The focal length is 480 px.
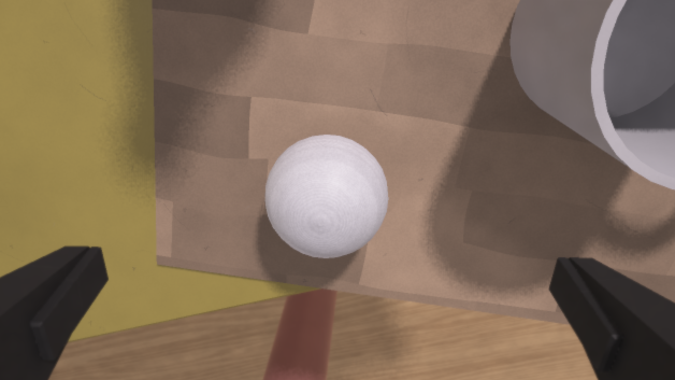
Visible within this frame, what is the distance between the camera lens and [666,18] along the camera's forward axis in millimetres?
185

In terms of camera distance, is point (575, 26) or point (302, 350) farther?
point (302, 350)

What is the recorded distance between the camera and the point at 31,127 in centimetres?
22.6

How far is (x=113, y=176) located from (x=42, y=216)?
47 mm

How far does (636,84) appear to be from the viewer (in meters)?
0.20

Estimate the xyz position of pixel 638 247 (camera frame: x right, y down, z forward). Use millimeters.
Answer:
(140, 26, 225)

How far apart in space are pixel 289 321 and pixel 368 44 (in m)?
0.63

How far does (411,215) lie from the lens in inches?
8.95

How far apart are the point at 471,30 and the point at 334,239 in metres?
0.10

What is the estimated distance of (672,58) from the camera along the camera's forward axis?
190mm

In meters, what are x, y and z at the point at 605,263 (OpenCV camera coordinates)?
(0.127, 0.035, 0.229)

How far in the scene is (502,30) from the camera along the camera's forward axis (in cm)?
19.5

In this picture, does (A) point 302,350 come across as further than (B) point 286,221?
Yes

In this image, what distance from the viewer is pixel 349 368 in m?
1.32

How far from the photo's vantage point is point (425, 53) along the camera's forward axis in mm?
200

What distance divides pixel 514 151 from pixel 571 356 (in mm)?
1254

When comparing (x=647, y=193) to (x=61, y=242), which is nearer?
(x=647, y=193)
